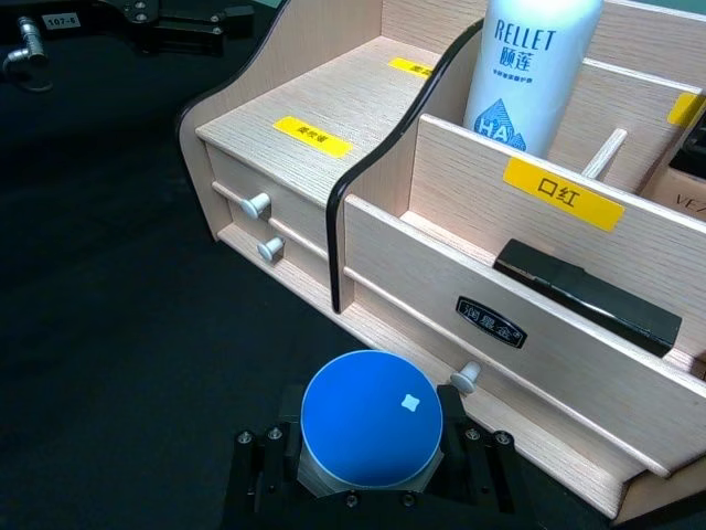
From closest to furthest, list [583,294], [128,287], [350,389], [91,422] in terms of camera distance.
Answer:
[350,389] → [583,294] → [91,422] → [128,287]

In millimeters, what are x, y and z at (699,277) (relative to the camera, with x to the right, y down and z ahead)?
(133, 5, 164)

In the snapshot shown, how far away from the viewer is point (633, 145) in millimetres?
207

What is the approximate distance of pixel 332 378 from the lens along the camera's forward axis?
155 mm

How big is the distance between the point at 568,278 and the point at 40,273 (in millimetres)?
313

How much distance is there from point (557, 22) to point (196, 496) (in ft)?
0.806

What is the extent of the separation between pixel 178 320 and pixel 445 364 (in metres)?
0.155

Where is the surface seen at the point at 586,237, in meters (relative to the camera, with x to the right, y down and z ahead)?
(0.101, -0.012, 0.186)

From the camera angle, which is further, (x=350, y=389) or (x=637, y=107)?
(x=637, y=107)

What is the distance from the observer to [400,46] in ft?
1.028

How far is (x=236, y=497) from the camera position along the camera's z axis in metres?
0.118

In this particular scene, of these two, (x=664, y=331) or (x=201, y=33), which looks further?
(x=201, y=33)

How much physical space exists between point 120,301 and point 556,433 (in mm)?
252

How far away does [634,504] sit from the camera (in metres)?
0.173

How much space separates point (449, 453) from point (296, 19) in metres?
0.251

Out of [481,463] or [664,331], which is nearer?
[481,463]

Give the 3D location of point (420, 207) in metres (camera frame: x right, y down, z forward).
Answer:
(0.040, -0.033, 0.243)

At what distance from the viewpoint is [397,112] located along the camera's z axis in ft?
0.834

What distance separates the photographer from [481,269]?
163 millimetres

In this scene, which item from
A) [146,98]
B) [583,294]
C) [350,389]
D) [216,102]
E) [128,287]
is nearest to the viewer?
[350,389]

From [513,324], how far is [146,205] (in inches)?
10.91

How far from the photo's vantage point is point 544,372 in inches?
6.75

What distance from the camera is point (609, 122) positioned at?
0.208 m
